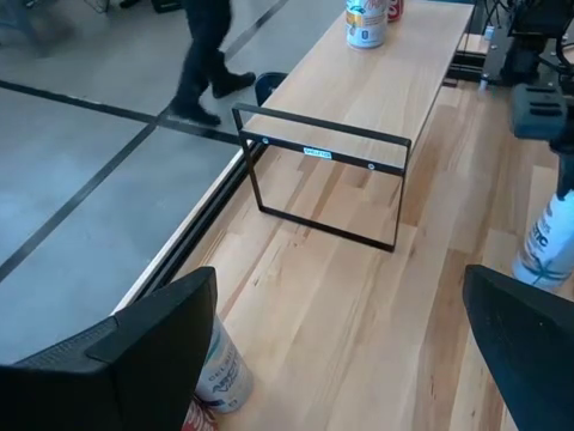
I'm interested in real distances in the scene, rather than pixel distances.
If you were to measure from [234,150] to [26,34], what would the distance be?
2066 mm

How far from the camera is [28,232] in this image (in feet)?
5.98

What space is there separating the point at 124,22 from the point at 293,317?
11.701 feet

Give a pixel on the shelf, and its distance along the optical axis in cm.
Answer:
[401,72], 49.7 cm

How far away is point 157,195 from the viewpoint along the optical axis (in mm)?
1877

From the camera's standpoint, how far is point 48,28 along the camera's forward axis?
10.964 feet

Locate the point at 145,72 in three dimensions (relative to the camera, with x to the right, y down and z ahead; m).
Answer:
(-0.966, -0.978, 2.699)

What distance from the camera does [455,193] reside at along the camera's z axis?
0.55 meters

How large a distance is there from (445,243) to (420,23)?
0.34 meters

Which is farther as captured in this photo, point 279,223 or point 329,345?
point 279,223

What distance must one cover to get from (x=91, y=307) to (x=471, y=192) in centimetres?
146.3

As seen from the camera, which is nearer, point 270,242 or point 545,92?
point 545,92

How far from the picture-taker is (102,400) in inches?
2.35

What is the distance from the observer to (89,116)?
240.9 centimetres

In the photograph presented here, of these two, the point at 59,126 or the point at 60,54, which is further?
the point at 60,54

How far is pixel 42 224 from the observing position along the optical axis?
6.052 feet

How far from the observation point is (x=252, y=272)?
1.652 ft

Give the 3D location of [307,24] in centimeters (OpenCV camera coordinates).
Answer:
(16.0, -142.4, 288.6)
